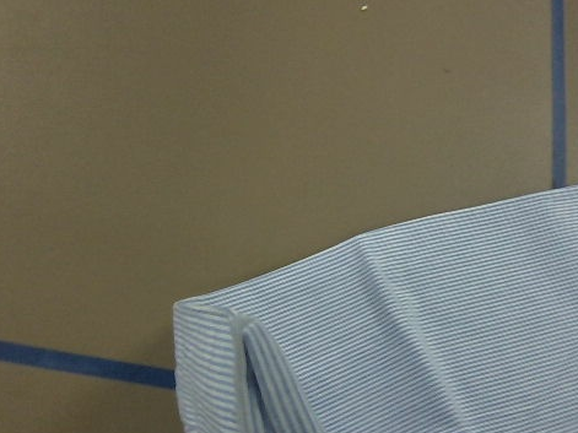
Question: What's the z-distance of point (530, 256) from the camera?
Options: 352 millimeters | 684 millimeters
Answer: 352 millimeters

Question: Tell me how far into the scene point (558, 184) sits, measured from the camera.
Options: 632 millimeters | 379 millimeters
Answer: 379 millimeters

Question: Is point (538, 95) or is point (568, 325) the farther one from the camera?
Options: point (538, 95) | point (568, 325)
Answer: point (538, 95)

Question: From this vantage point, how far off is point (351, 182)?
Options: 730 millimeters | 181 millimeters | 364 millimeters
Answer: 364 millimeters

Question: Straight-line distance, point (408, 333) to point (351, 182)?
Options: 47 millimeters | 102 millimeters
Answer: 102 millimeters

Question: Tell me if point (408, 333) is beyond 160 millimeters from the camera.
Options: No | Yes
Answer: Yes

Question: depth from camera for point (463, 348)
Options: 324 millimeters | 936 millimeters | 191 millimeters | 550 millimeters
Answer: 324 millimeters

